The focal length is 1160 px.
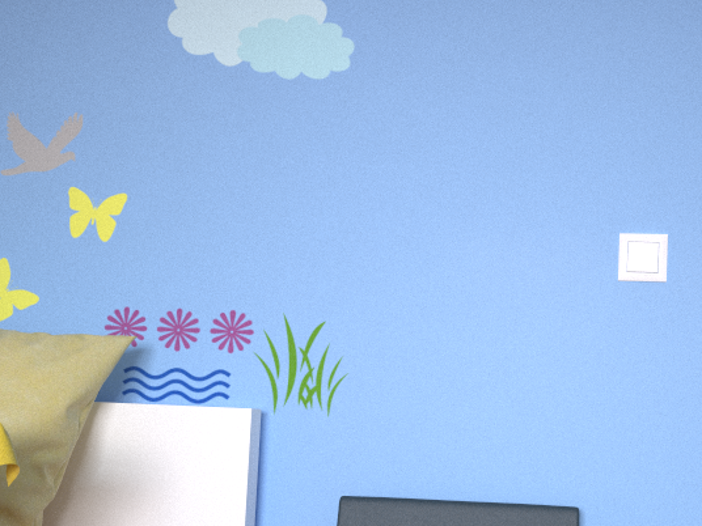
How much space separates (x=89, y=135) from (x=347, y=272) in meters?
0.54

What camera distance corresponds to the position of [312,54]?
2082 millimetres

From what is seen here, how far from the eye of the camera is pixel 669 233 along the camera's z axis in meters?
1.89

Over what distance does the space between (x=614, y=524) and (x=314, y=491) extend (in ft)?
1.67

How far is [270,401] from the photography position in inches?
79.1

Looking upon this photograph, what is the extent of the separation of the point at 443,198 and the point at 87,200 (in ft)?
2.11

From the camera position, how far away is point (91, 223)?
7.00 ft

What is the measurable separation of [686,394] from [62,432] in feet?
3.27

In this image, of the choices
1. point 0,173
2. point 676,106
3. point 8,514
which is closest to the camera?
point 8,514

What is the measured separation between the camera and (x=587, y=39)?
6.47ft

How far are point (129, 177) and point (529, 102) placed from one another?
72 cm

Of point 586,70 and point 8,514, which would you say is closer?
point 8,514

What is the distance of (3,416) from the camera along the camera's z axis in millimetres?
1791

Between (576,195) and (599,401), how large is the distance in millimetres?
348

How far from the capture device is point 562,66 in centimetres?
197

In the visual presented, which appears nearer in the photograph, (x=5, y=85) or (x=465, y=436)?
(x=465, y=436)

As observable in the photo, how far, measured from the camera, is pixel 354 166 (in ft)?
6.67

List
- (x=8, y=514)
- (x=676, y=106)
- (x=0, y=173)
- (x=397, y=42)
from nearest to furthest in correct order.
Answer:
1. (x=8, y=514)
2. (x=676, y=106)
3. (x=397, y=42)
4. (x=0, y=173)

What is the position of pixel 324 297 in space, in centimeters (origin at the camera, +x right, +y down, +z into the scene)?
(-5, 6, 201)

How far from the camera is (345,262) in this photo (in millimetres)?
2014

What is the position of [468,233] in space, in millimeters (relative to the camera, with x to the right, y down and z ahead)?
(200, -50, 1970)

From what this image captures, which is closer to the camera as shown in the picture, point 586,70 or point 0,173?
point 586,70

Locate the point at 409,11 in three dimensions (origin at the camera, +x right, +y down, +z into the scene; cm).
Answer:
(10, -44, 205)
